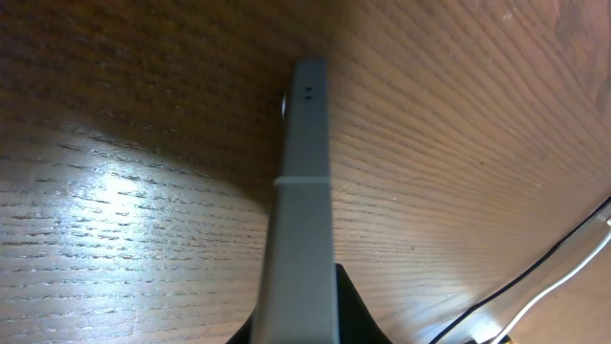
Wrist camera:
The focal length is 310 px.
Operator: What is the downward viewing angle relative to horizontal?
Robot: 42°
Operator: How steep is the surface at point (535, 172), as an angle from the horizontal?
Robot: 0°
